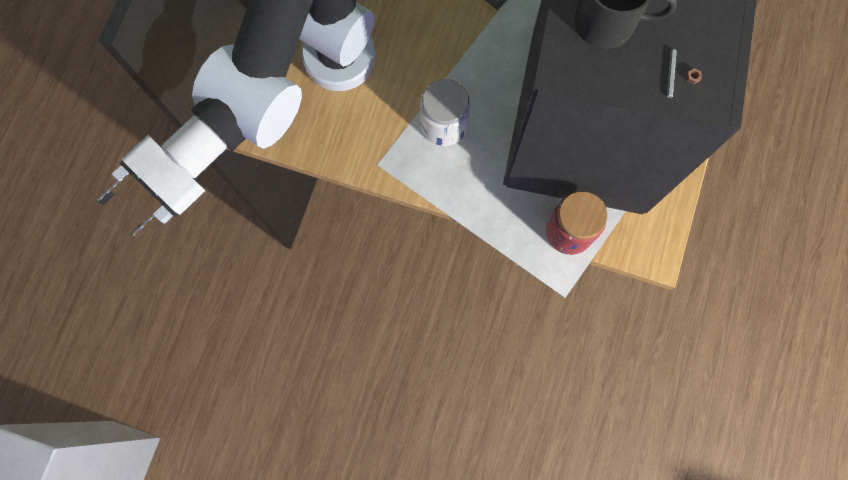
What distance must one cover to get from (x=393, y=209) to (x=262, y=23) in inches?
52.01

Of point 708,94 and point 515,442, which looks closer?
point 708,94

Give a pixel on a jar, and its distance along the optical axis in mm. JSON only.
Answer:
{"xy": [576, 222], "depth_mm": 1176}

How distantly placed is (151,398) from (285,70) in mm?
1465

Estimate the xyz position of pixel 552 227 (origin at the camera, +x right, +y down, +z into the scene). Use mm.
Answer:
(215, -21, 1227)

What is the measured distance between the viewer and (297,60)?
137.8 cm

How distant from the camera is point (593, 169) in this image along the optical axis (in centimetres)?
114.1

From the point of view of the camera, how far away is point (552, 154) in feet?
3.66

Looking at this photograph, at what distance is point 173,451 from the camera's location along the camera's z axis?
6.955 ft

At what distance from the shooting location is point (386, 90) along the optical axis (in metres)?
1.36

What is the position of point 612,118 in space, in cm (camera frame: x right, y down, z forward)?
(24.4, -15.8, 95.1)

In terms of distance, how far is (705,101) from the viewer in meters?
0.92

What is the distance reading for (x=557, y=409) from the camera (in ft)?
7.01

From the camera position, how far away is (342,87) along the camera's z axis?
134.5 centimetres

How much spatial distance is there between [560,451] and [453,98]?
1263 mm

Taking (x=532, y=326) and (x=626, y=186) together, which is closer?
(x=626, y=186)

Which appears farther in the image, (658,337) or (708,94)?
(658,337)

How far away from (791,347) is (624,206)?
1.21 m
